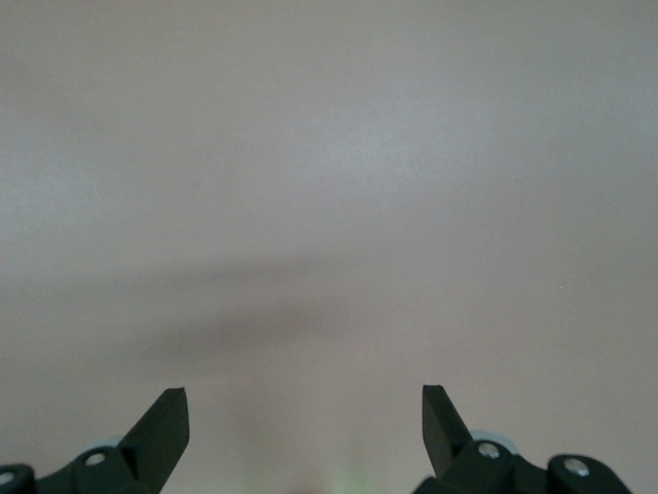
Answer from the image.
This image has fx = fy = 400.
By my estimate, pixel (170, 167) is sixty-three centimetres from the camera.
From the lens, pixel (405, 440) is about seventy centimetres away.
Pixel (344, 131) appears at a camera distance of sixty-two centimetres.
From the lens, pixel (193, 266) is about sixty-five centimetres away.
